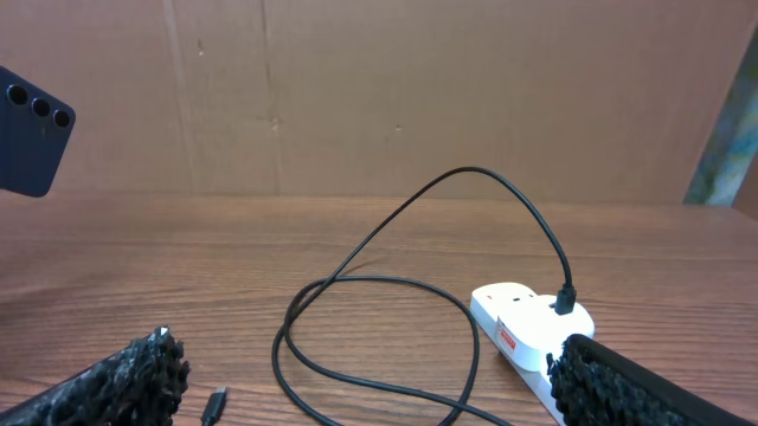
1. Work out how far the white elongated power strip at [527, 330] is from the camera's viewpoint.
28.4cm
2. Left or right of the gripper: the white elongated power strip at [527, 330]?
right
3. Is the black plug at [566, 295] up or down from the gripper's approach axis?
down
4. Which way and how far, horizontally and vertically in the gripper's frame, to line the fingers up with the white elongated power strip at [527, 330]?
right by 11.2cm, down by 12.7cm
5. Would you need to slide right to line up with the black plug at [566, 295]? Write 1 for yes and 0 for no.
1
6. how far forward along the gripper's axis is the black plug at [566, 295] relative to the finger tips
16.4cm
